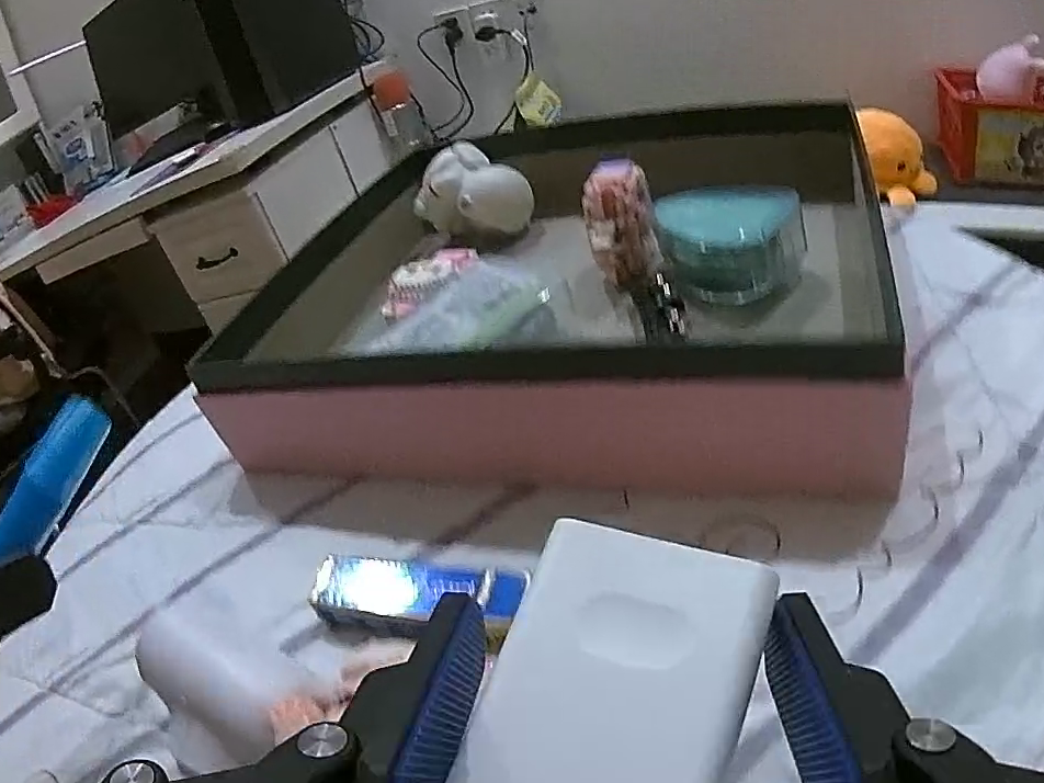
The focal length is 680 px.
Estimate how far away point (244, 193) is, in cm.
93.3
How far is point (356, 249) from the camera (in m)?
0.359
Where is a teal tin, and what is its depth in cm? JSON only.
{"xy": [733, 245], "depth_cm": 27.0}
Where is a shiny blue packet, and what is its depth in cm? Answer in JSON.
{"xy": [404, 596], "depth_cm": 20.1}
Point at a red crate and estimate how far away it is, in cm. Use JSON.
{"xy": [1029, 129], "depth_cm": 89.2}
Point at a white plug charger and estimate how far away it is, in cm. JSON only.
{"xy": [623, 678], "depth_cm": 9.4}
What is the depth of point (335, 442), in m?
0.253
